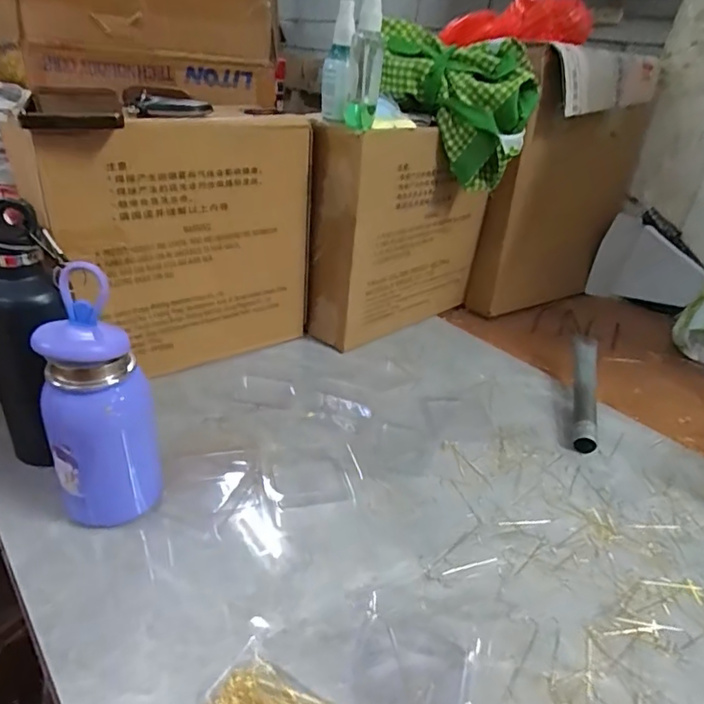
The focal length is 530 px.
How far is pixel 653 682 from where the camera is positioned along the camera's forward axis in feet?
1.180

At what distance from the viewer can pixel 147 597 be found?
1.253 ft

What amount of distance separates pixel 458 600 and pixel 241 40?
0.857 meters

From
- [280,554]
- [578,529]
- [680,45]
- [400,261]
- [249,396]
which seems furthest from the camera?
[680,45]

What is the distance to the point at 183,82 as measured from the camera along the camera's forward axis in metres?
0.777

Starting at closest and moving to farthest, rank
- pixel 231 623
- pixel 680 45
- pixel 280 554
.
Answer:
pixel 231 623
pixel 280 554
pixel 680 45

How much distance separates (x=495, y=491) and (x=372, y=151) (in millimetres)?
385

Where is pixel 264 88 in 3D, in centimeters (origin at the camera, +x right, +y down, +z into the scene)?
(-12.9, -38.7, 78.1)

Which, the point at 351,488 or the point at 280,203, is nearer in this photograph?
the point at 351,488

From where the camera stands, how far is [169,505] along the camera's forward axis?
1.495ft

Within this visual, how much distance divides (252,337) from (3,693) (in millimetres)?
484

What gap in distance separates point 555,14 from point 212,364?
2.132ft

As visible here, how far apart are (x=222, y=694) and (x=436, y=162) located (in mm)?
599

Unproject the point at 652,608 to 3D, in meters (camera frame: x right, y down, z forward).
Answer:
(0.232, 0.197, 0.409)

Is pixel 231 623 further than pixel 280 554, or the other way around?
pixel 280 554

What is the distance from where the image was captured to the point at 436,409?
0.612 metres

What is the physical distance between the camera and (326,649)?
0.359m

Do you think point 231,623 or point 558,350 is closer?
point 231,623

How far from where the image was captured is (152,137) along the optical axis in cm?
51.2

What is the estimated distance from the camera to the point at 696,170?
0.880 meters

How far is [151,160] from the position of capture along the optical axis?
52.1 cm

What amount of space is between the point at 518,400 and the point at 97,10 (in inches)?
31.05

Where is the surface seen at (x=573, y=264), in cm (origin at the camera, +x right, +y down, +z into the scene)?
(40.2, -15.9, 96.5)
